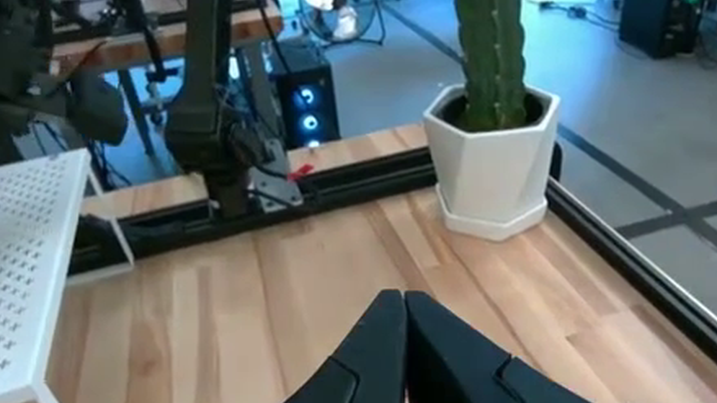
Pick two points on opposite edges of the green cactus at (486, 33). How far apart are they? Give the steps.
Actual span ~ 6.1 cm
Edges: (459, 35), (523, 31)
Span in the image = sqrt((523 - 459)**2 + (35 - 31)**2) = 64 px
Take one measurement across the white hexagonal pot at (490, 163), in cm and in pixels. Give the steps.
Actual span ~ 12.3 cm
Edges: (433, 161), (548, 166)
Span in the image = sqrt((548 - 433)**2 + (166 - 161)**2) = 115 px
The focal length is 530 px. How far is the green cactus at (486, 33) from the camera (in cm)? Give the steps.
Distance = focal length * actual span / span in the image = 530 * 6.1 / 64 = 50.5 cm
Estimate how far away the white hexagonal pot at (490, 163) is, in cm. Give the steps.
Distance = focal length * actual span / span in the image = 530 * 12.3 / 115 = 56.7 cm
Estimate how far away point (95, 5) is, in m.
1.493
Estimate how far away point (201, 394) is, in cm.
46.8
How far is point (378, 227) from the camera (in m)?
0.644
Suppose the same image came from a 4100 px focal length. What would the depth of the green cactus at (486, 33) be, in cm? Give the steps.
Distance = focal length * actual span / span in the image = 4100 * 6.1 / 64 = 390.8 cm
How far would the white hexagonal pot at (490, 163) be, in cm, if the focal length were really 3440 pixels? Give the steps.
Distance = focal length * actual span / span in the image = 3440 * 12.3 / 115 = 367.9 cm
